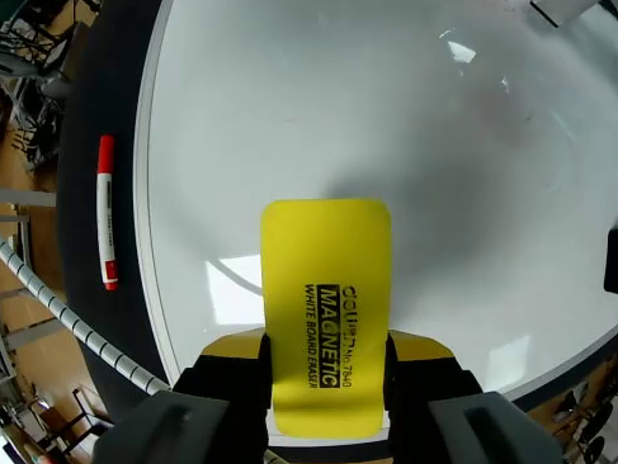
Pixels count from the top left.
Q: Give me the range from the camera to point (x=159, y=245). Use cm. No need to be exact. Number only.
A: 19
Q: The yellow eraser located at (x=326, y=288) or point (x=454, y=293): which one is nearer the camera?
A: yellow eraser located at (x=326, y=288)
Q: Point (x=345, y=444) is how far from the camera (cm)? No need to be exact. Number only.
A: 19
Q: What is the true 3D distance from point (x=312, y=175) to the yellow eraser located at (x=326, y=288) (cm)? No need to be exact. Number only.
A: 10
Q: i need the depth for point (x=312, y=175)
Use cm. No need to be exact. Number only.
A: 18
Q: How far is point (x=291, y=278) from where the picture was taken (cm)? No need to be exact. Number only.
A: 9
